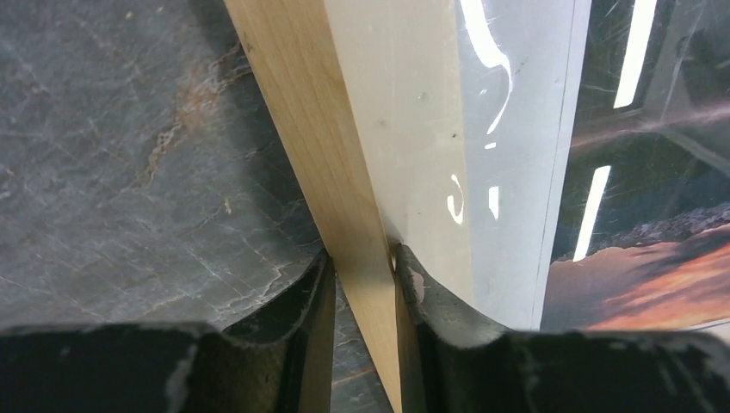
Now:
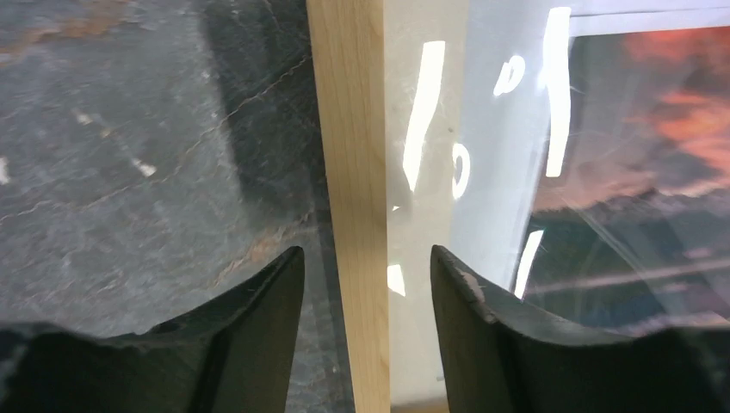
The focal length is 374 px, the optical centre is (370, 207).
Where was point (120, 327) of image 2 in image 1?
[51, 255]
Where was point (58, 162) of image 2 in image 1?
out of view
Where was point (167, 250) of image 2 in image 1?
[57, 124]
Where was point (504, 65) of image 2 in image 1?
out of view
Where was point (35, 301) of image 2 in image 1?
out of view
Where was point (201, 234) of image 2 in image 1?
[95, 89]
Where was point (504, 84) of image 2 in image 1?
out of view
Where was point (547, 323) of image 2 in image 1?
on the gripper
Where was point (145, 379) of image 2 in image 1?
on the gripper
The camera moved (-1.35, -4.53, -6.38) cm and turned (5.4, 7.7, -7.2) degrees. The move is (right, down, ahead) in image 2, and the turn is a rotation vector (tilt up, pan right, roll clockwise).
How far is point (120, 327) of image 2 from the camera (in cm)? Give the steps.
Match in image 1: (51, 255)
Lens distortion: small
With the camera's turn undone = (51, 255) rotated by (-5.4, -7.7, 7.2) degrees = (-60, 250)
Parallax in x = -60 - 120 = -180 px
Pixels from centre = -60 - 370 = -430 px
Depth = (focal length * move right - pixels from centre * move ahead) / parallax = (374 * (-1.35) - (-430) * (-6.38)) / (-180) = (-504.9 - 2743.4) / (-180) = -3248.3 / (-180) = 18.0 cm
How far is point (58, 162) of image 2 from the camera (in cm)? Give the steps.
Match in image 1: out of view, so can't triangulate
Depth by eye: about 13.2 cm
